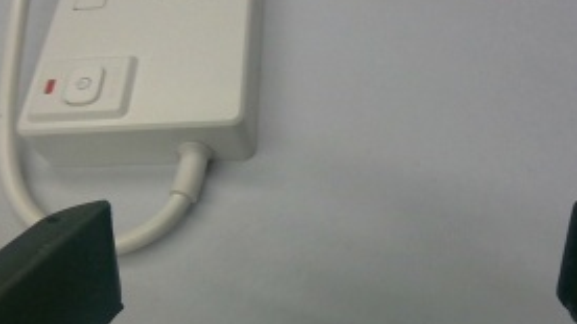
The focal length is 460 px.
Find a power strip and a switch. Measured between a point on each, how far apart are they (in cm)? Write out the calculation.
Power strip: at (145, 82), depth: about 17.3 cm
Switch: at (86, 78), depth: about 17.3 cm
Difference in the image plane: about 2.3 cm
Depth difference = 17.3 - 17.3 = 0.0 cm
Distance = sqrt(difference in the image plane^2 + depth difference^2) = sqrt(2.3^2 + 0.0^2) = 2.3 cm
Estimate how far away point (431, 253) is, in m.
0.158
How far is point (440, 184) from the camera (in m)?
0.170
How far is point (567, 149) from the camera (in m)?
0.173
